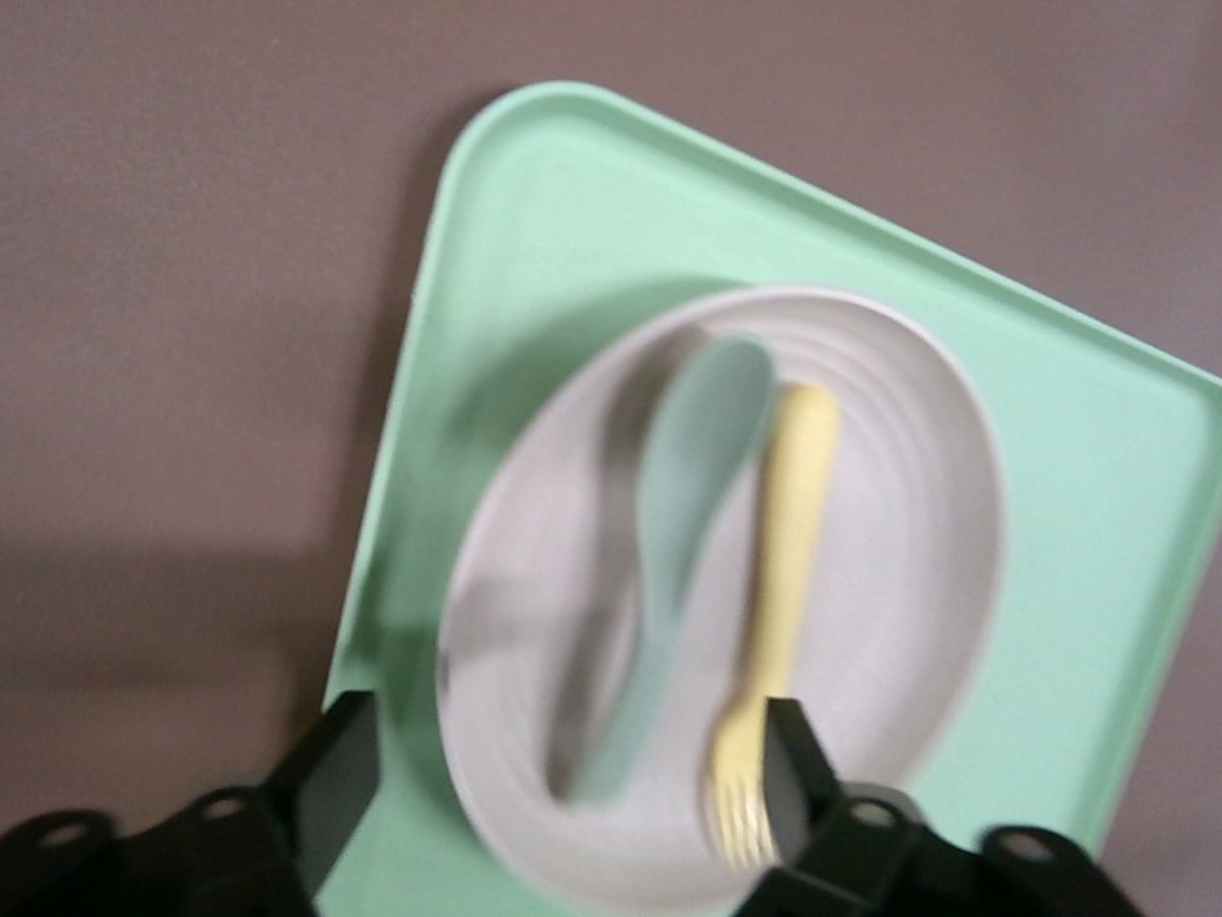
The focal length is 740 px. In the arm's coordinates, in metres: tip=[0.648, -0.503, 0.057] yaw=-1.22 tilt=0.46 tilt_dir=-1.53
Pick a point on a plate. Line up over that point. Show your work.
Plate: pixel (541, 602)
Going straight down, the gripper lands at: (516, 670)
Error right in the picture ≈ 0.009 m
Error up in the picture ≈ 0.018 m
Picture right, in the arm's axes = (cos(yaw), sin(yaw)) = (cos(-1.22), sin(-1.22)) = (0.344, -0.939)
Picture up, in the arm's axes = (-sin(yaw), cos(yaw)) = (0.939, 0.344)
Move = error right × picture right + error up × picture up = 0.009 × (0.344, -0.939) + 0.018 × (0.939, 0.344) = (0.020, -0.002) m
Target = tip + move = (0.648, -0.503) + (0.020, -0.002) = (0.668, -0.505) m
Distance to move = √(0.020² + (-0.002)²) = 0.02010 m
Lined up already (within 0.02 m)? 0.02010 ≥ 0.02, so no
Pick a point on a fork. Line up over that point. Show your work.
Fork: pixel (804, 434)
Going straight down, the gripper lands at: (516, 670)
Error right in the picture ≈ 0.092 m
Error up in the picture ≈ 0.056 m
Picture right, in the arm's axes = (cos(yaw), sin(yaw)) = (cos(-1.22), sin(-1.22)) = (0.344, -0.939)
Picture up, in the arm's axes = (-sin(yaw), cos(yaw)) = (0.939, 0.344)
Move = error right × picture right + error up × picture up = 0.092 × (0.344, -0.939) + 0.056 × (0.939, 0.344) = (0.084, -0.067) m
Target = tip + move = (0.648, -0.503) + (0.084, -0.067) = (0.732, -0.570) m
Distance to move = √(0.084² + (-0.067)²) = 0.107 m
Lined up already (within 0.02 m)? 0.107 ≥ 0.02, so no
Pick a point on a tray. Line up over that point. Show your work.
Tray: pixel (587, 214)
Going straight down, the gripper lands at: (516, 670)
Error right in the picture ≈ 0.027 m
Error up in the picture ≈ 0.118 m
Picture right, in the arm's axes = (cos(yaw), sin(yaw)) = (cos(-1.22), sin(-1.22)) = (0.344, -0.939)
Picture up, in the arm's axes = (-sin(yaw), cos(yaw)) = (0.939, 0.344)
Move = error right × picture right + error up × picture up = 0.027 × (0.344, -0.939) + 0.118 × (0.939, 0.344) = (0.120, 0.015) m
Target = tip + move = (0.648, -0.503) + (0.120, 0.015) = (0.768, -0.488) m
Distance to move = √(0.120² + 0.015²) = 0.121 m
Lined up already (within 0.02 m)? 0.121 ≥ 0.02, so no
